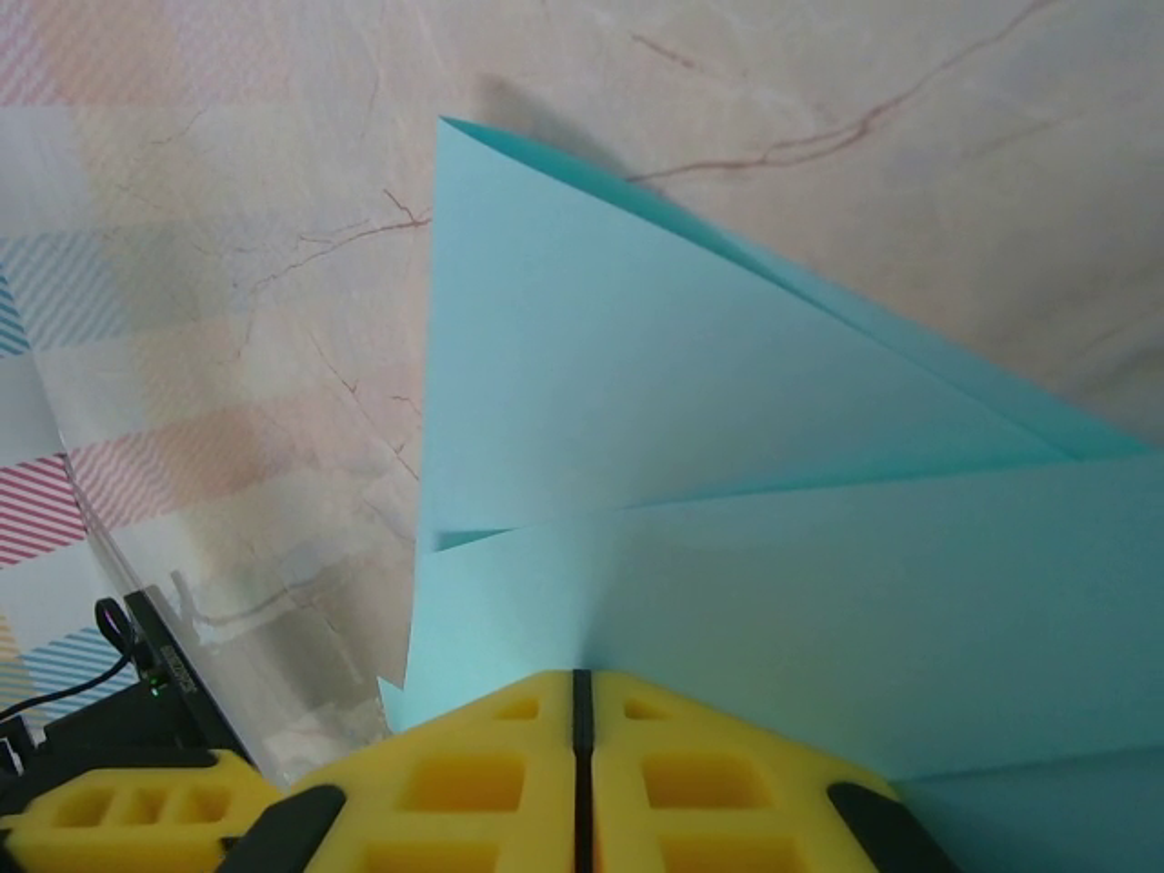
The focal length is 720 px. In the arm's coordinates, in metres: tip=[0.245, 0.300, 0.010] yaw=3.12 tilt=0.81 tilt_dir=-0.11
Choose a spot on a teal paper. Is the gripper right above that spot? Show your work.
Teal paper: pixel (959, 622)
Where the gripper would land: (597, 699)
Offset right in the image ≈ 0.040 m
Offset up in the image ≈ 0.034 m
Image right, in the arm's axes = (cos(yaw), sin(yaw)) = (cos(3.12), sin(3.12)) = (-1.000, 0.022)
Image up, in the arm's axes = (-sin(yaw), cos(yaw)) = (-0.022, -1.000)
Move = offset right × image right + offset up × image up = 0.040 × (-1.000, 0.022) + 0.034 × (-0.022, -1.000) = (-0.041, -0.033) m
New position = tip + move = (0.245, 0.300) + (-0.041, -0.033) = (0.204, 0.267) m
Length of the move = √((-0.041)² + (-0.033)²) = 0.053 m
Lined up (within 0.02 m)? 0.053 ≥ 0.02, so no
